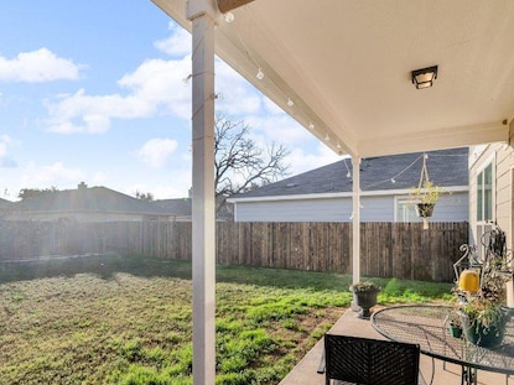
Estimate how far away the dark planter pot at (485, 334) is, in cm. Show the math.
Edge pixels: (463, 331), (504, 331)
True size ~ 23.5 cm
Size in the image = 504 - 463 = 41 px
Focal length ~ 320 px
Distance from the camera = focal length * true size / size in the image = 320 * 23.5 / 41 = 183.4 cm
